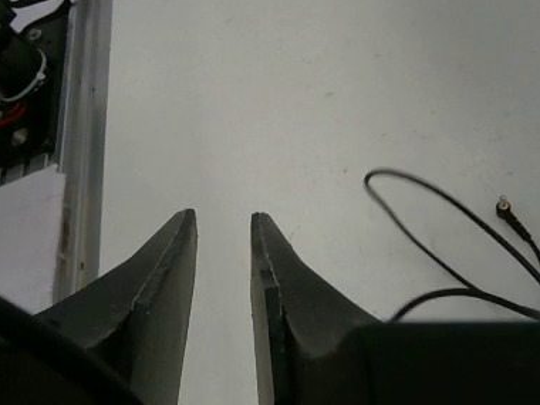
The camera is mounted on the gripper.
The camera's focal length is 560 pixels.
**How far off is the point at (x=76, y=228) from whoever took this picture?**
about 46.0 cm

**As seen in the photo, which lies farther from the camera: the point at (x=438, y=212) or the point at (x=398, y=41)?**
the point at (x=398, y=41)

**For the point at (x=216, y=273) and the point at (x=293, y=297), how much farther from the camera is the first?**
about 28.7 cm

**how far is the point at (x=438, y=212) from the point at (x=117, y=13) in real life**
about 41.2 cm

